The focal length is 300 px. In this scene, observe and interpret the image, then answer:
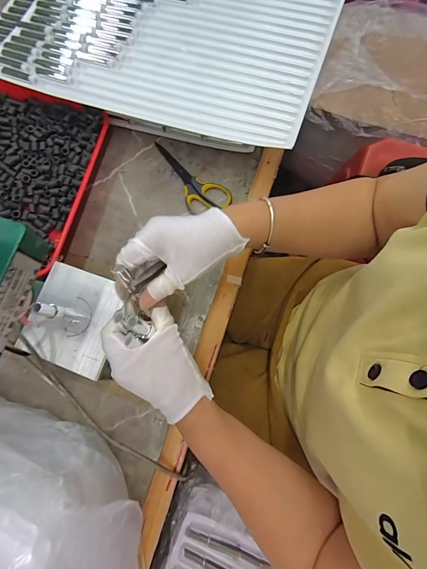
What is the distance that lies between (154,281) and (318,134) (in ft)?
2.37

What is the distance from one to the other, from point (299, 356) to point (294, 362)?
0.02m

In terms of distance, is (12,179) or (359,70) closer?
(12,179)

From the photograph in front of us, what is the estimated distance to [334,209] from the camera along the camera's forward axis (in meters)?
0.34

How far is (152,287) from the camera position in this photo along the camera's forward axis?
0.29 m

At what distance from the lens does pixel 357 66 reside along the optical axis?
0.77m

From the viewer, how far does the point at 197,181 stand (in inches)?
18.25

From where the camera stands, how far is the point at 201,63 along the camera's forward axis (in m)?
0.43

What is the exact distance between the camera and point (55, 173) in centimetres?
44.3

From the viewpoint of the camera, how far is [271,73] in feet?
1.41

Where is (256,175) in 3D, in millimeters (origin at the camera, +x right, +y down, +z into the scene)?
(64, -170, 464)

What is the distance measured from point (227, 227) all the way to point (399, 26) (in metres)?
0.94

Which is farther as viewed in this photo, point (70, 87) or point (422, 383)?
point (70, 87)

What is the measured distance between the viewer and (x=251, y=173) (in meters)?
0.47

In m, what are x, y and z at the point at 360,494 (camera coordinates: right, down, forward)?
(0.102, 0.147, 0.233)

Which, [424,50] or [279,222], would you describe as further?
[424,50]

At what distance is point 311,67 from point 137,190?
0.31 m

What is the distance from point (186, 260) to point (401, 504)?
222 millimetres

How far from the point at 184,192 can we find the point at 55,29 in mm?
342

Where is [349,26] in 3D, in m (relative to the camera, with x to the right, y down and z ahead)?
(0.353, -0.686, 0.792)

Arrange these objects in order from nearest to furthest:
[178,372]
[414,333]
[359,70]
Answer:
[414,333] → [178,372] → [359,70]

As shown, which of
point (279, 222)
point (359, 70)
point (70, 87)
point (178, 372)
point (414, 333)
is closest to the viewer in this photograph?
point (414, 333)

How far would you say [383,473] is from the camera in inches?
8.35
